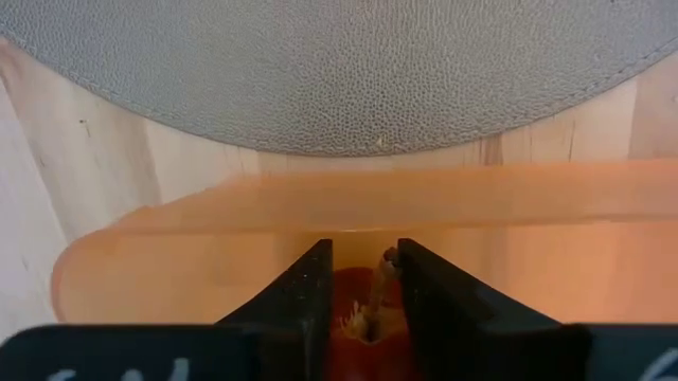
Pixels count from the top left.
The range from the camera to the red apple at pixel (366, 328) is 10.2 cm.
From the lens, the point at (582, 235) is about 13.5 cm away.
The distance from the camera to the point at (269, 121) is 13.4 cm.
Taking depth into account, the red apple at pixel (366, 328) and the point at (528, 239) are 7.8 cm apart.
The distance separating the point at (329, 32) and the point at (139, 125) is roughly 8.5 cm.
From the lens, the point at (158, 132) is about 13.9 cm away.
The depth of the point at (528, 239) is 13.5 cm.
